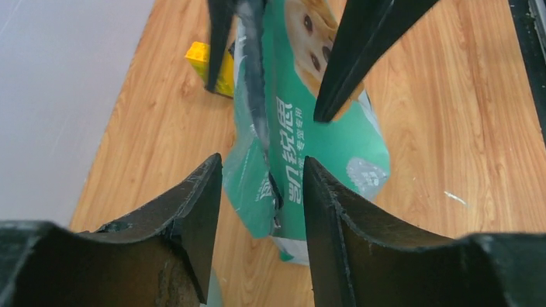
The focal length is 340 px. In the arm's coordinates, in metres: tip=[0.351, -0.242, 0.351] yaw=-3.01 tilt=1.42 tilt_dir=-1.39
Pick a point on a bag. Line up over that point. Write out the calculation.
Bag: pixel (287, 23)
Spot straight below the gripper: (277, 183)
Gap right in the image ~ 0.006 m
Gap up in the image ~ 0.122 m
Image right, in the arm's axes = (cos(yaw), sin(yaw)) = (cos(-3.01), sin(-3.01)) = (-0.991, -0.131)
Image up, in the arm's axes = (-sin(yaw), cos(yaw)) = (0.131, -0.991)
Move = gap right * image right + gap up * image up = 0.006 * (-0.991, -0.131) + 0.122 * (0.131, -0.991) = (0.010, -0.122) m
New position = tip + move = (0.351, -0.242) + (0.010, -0.122) = (0.361, -0.364) m
Distance to move = sqrt(0.010**2 + (-0.122)**2) = 0.122 m
Lined up already (within 0.02 m)? 0.122 >= 0.02, so no
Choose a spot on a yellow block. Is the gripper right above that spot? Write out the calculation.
Yellow block: pixel (198, 51)
Spot straight below the gripper: (277, 183)
Gap right in the image ~ -0.176 m
Gap up in the image ~ 0.299 m
Image right, in the arm's axes = (cos(yaw), sin(yaw)) = (cos(-3.01), sin(-3.01)) = (-0.991, -0.131)
Image up, in the arm's axes = (-sin(yaw), cos(yaw)) = (0.131, -0.991)
Move = gap right * image right + gap up * image up = -0.176 * (-0.991, -0.131) + 0.299 * (0.131, -0.991) = (0.214, -0.273) m
New position = tip + move = (0.351, -0.242) + (0.214, -0.273) = (0.565, -0.515) m
Distance to move = sqrt(0.214**2 + (-0.273)**2) = 0.347 m
Lined up (within 0.02 m)? 0.347 >= 0.02, so no
